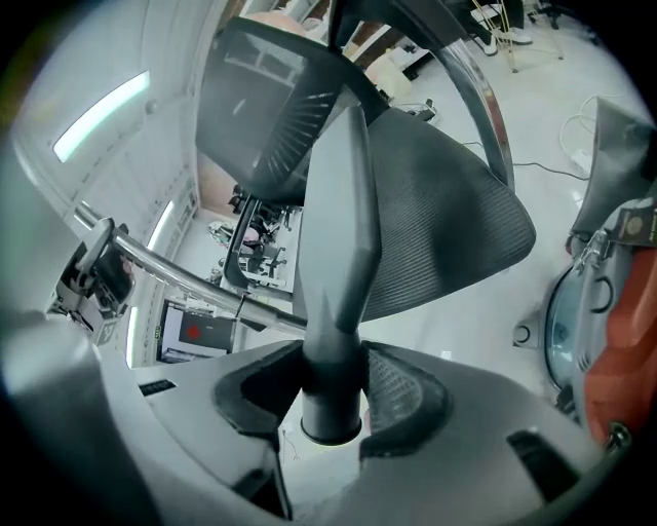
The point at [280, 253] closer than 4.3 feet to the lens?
No
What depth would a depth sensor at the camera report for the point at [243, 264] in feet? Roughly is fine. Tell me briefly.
That's 7 feet.
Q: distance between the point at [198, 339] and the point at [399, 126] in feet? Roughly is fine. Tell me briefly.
My estimate is 23 feet.
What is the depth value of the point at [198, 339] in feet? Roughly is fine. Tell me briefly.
Its depth is about 14 feet.
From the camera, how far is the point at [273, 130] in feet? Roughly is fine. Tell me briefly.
Close to 1 foot.
